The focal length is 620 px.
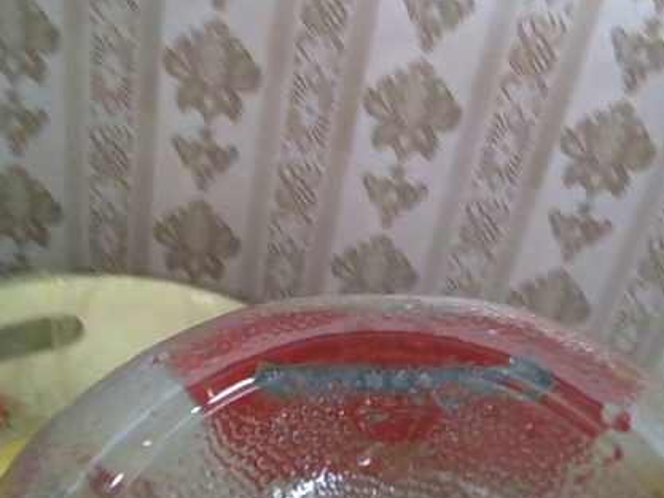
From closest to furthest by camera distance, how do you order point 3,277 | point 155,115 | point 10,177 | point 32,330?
1. point 32,330
2. point 155,115
3. point 10,177
4. point 3,277

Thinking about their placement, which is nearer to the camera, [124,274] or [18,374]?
[18,374]

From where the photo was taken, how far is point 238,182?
0.465 metres

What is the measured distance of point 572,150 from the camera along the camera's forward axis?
428 millimetres

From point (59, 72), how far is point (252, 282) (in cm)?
21.0

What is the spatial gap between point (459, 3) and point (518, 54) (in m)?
0.052

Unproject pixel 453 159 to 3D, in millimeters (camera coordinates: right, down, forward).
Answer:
(87, -64, 440)

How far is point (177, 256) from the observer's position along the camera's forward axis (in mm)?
502

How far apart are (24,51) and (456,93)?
0.302 m

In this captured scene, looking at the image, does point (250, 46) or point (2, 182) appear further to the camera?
point (2, 182)

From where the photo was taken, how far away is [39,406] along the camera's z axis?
44.1 cm

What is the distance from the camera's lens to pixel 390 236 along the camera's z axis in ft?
1.556

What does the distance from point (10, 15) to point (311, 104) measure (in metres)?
0.214

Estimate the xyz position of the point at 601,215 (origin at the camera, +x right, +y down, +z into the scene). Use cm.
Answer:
(20.0, -2.5, 44.9)

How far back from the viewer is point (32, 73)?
0.439 metres

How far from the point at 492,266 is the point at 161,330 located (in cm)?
24.9

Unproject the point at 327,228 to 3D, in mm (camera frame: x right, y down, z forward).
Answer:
(-3, -16, 477)

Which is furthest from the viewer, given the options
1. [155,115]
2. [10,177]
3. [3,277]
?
[3,277]

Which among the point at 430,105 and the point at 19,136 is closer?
the point at 430,105

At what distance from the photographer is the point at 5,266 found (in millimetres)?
521

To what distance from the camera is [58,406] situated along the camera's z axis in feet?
1.468

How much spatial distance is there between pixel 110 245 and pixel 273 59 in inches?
8.02

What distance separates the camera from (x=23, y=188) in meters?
0.485
